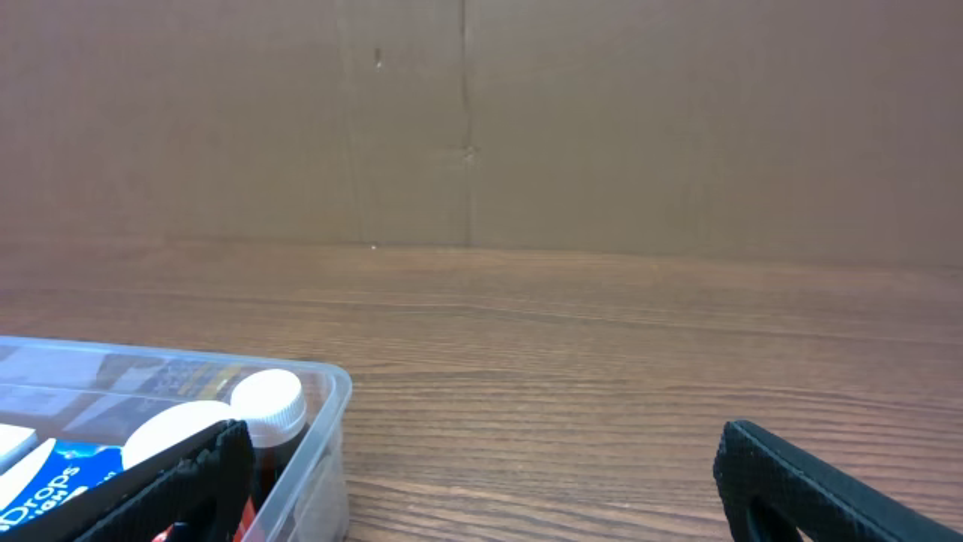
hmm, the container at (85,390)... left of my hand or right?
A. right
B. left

B

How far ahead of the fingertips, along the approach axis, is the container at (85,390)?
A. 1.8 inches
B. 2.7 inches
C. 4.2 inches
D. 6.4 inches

D

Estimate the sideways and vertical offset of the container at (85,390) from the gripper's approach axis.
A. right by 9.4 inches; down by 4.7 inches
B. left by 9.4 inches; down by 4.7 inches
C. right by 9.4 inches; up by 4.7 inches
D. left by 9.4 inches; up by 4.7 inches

B

